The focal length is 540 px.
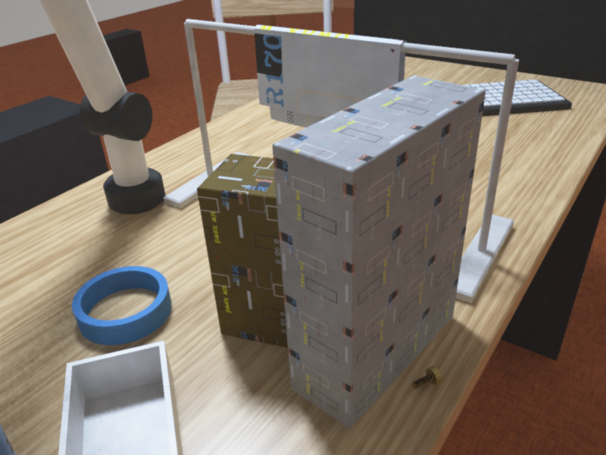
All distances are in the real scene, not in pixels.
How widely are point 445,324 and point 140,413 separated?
0.283 meters

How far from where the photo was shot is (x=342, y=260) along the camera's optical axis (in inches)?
13.49

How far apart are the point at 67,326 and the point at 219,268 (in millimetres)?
183

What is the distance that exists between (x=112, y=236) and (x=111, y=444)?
0.310 meters

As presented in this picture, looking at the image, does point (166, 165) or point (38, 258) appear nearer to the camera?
point (38, 258)

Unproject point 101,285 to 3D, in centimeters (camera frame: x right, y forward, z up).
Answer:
(-21.0, 56.5, -6.0)

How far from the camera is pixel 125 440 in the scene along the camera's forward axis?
0.422m

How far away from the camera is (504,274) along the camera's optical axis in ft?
1.898

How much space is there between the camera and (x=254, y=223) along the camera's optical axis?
0.434 m

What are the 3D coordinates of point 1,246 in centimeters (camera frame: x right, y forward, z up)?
(-36.8, 66.5, -2.3)

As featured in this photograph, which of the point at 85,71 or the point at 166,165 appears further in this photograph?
the point at 166,165

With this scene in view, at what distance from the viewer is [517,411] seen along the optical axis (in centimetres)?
129.9

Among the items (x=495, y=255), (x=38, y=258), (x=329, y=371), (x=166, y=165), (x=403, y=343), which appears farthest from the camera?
(x=166, y=165)

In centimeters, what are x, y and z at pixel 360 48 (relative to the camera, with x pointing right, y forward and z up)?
(5.8, 55.1, 18.1)

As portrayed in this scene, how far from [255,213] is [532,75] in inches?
35.82

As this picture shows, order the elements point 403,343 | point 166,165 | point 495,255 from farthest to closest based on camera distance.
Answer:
point 166,165, point 495,255, point 403,343

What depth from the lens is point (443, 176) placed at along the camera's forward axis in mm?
398

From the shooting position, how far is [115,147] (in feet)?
2.224

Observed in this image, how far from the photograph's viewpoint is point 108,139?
674 millimetres

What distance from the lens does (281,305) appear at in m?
0.474

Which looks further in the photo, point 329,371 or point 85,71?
point 85,71

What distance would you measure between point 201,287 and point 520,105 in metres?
0.669

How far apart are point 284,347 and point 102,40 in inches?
15.48
